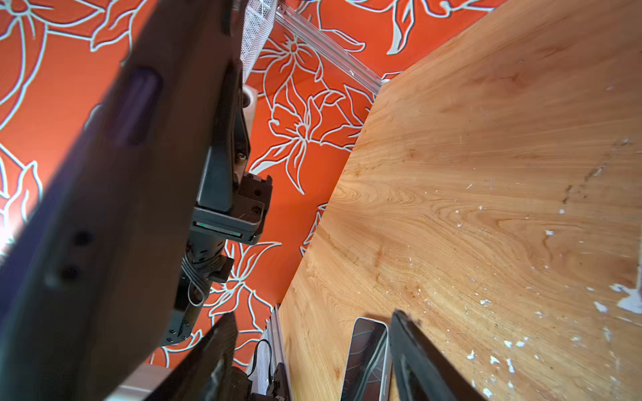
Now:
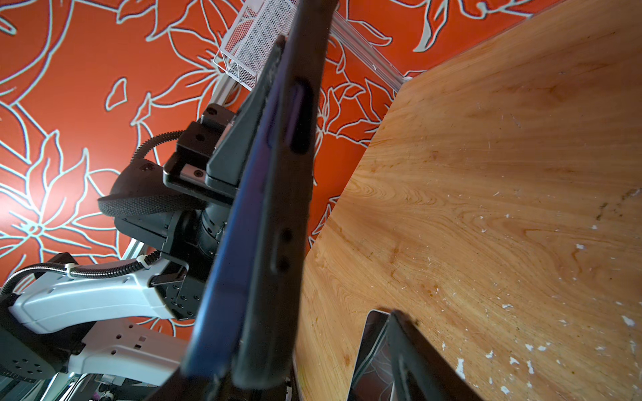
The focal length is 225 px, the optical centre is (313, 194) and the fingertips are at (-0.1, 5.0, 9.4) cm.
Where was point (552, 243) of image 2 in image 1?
[523, 231]
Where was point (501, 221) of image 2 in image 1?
[475, 213]
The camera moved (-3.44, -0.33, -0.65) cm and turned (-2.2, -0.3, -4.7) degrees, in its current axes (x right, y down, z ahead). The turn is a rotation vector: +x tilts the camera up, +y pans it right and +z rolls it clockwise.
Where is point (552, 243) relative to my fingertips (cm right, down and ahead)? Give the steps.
Same point in image 1: (523, 231)
Lens distortion: small
With the camera's turn undone = (523, 231) rotated by (2.2, 0.3, 4.7) degrees = (520, 239)
Disparity in x = 520 - 552 = -32 px
Pixels from centre = 520 - 313 = 207 px
Depth = (focal length * move right - pixels from centre * move ahead) / disparity = (225 * (-3.44) - 207 * (-0.65)) / (-32) = (-774 - (-134.55)) / (-32) = -639.45 / (-32) = 20.0 cm
Right of the camera ≈ 21.3 cm
Down from the camera ≈ 4.1 cm
Offset = (right, down, depth) - fingertips = (21.3, 4.1, 20.0) - (-0.1, 5.0, 9.4) = (21.4, -0.9, 10.6) cm
Between the fingers? no
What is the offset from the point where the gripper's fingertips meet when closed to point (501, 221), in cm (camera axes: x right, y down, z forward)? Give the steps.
Same point in image 1: (475, 213)
Lens distortion: small
With the camera's turn undone = (475, 213) rotated by (2.2, 0.3, 4.7) degrees = (474, 218)
Disparity in x = 474 - 501 = -27 px
Pixels from centre = 474 - 313 = 161 px
Depth = (focal length * move right - pixels from centre * move ahead) / disparity = (225 * (-3.44) - 161 * (-0.65)) / (-27) = (-774 - (-104.65)) / (-27) = -669.35 / (-27) = 24.8 cm
Right of the camera ≈ 20.7 cm
Down from the camera ≈ 2.8 cm
Offset = (right, down, depth) - fingertips = (20.7, 2.8, 24.8) - (-0.1, 5.0, 9.4) = (20.8, -2.2, 15.4) cm
Between the fingers? no
